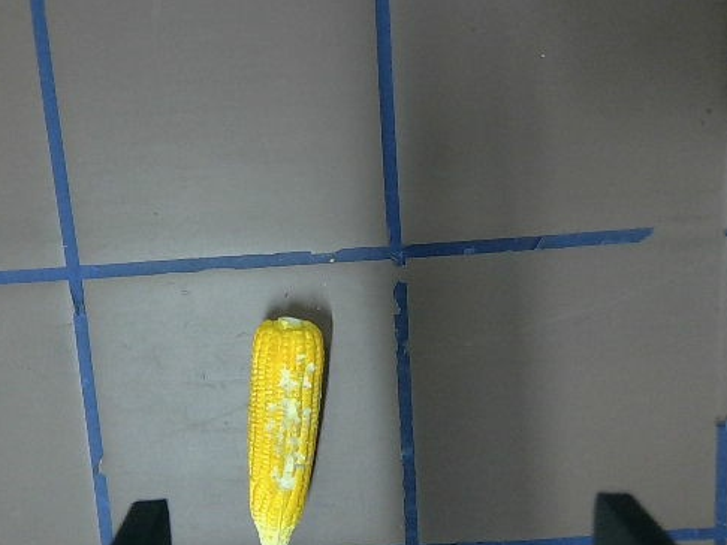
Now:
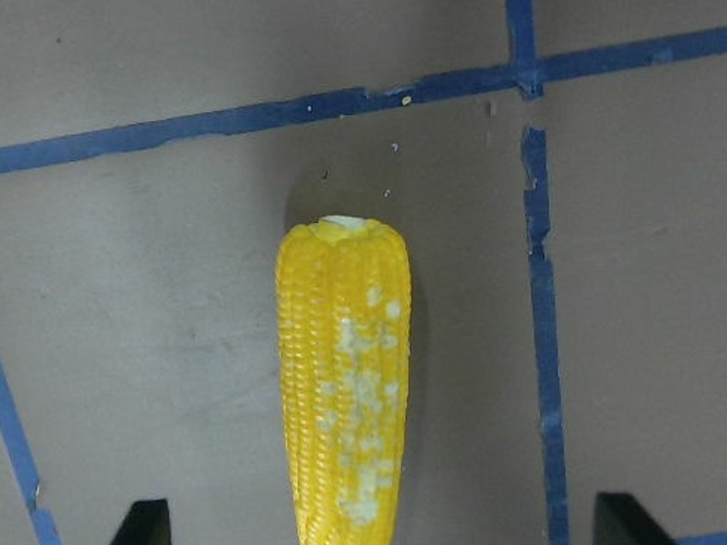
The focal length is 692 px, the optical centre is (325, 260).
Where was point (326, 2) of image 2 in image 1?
[295, 203]
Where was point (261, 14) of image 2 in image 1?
[263, 205]
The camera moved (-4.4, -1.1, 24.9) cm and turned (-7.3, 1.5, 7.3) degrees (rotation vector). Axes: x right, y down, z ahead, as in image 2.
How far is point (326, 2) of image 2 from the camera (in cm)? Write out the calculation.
Same point in image 1: (295, 203)
Lens distortion: small
Corrected for the turn = (295, 203) rotated by (7.3, -1.5, -7.3) degrees = (263, 118)
Disparity in y = 118 - 2 = 116 px
Pixels from centre = 118 - 260 = -142 px
Depth = (focal length * move down - pixels from centre * move ahead) / disparity = (692 * (-1.1) - (-142) * 24.9) / 116 = (-761.2 - (-3535.8)) / 116 = 2774.6 / 116 = 23.9 cm
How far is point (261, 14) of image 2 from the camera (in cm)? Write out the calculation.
Same point in image 1: (263, 205)
Lens distortion: small
Corrected for the turn = (263, 205) rotated by (7.3, -1.5, -7.3) degrees = (231, 125)
Disparity in y = 125 - 14 = 111 px
Pixels from centre = 125 - 260 = -135 px
Depth = (focal length * move down - pixels from centre * move ahead) / disparity = (692 * (-1.1) - (-135) * 24.9) / 111 = (-761.2 - (-3361.5)) / 111 = 2600.3 / 111 = 23.4 cm
